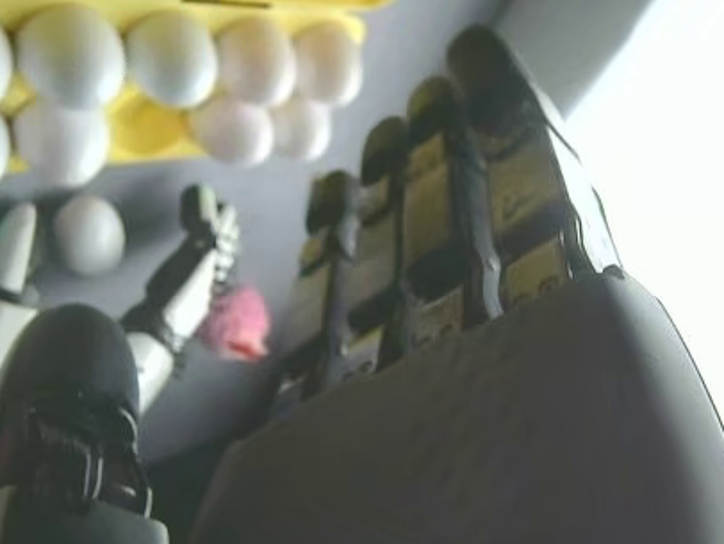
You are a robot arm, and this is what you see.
[INFO] the spot at pixel <168, 161> camera distance: 14 in
[INFO] the spot at pixel <594, 106> camera depth: 16 in
[INFO] nearer of the spot at pixel <111, 189> and the spot at pixel <250, 184>: The spot at pixel <111, 189>
[INFO] depth to the spot at pixel <409, 45>: 16 in
